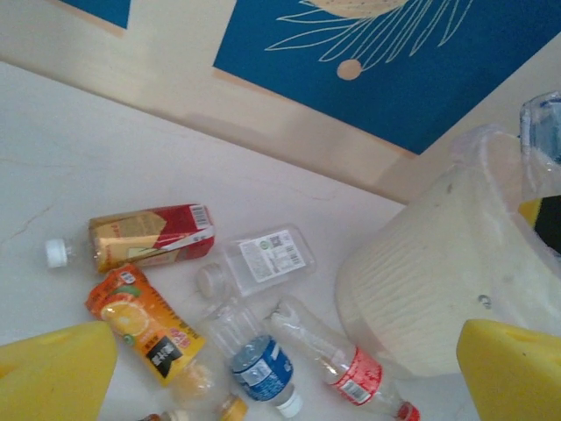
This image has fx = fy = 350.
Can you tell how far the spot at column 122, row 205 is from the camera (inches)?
~18.5 inches

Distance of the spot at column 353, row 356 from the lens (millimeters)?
~435 millimeters

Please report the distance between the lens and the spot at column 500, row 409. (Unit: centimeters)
~7.8 centimeters

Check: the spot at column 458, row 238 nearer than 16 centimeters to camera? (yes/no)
No

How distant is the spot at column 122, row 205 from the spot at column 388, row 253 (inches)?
~14.4 inches

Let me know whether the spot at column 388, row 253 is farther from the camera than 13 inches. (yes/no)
Yes

